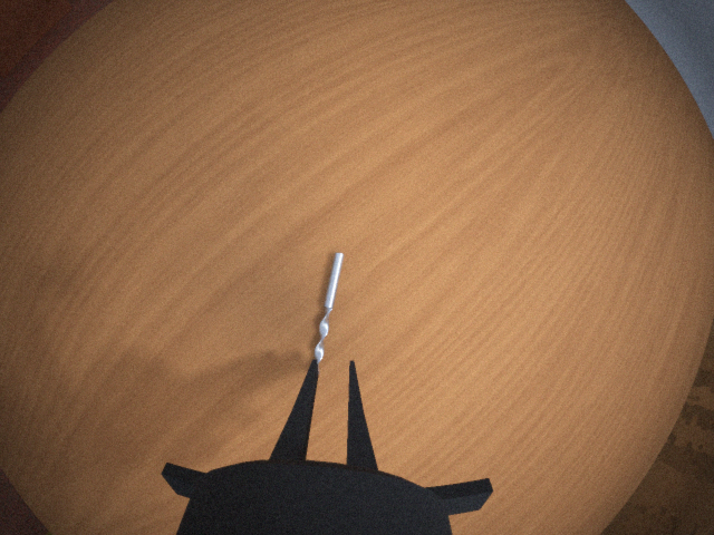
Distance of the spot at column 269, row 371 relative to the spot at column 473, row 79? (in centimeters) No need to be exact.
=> around 26 centimetres
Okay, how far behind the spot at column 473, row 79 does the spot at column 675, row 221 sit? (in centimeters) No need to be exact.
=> around 4 centimetres
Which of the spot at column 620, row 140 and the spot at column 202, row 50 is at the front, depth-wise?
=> the spot at column 202, row 50
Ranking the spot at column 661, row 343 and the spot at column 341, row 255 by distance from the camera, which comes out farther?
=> the spot at column 661, row 343
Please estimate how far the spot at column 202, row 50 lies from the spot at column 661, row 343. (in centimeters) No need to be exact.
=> around 55 centimetres
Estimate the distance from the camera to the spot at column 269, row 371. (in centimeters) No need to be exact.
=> around 16 centimetres
